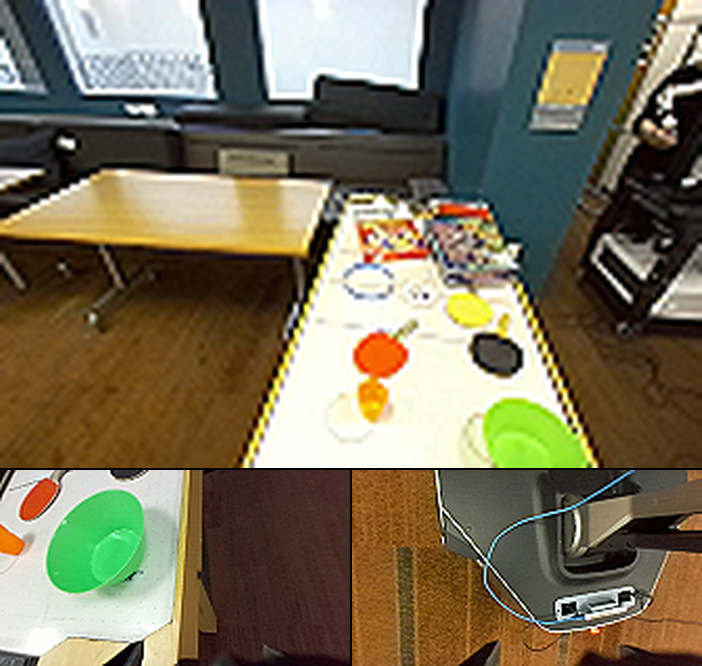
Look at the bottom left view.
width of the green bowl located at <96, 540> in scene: 18 cm
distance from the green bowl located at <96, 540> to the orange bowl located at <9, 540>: 27 cm
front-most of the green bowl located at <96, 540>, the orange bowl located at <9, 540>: the green bowl
